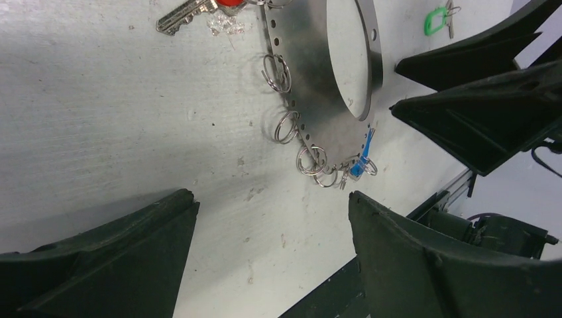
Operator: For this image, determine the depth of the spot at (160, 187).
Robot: 0.140 m
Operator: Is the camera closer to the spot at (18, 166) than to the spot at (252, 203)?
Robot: yes
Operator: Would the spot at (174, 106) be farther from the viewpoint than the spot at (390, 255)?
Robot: yes
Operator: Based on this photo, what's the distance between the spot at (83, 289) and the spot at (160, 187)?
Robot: 0.077 m
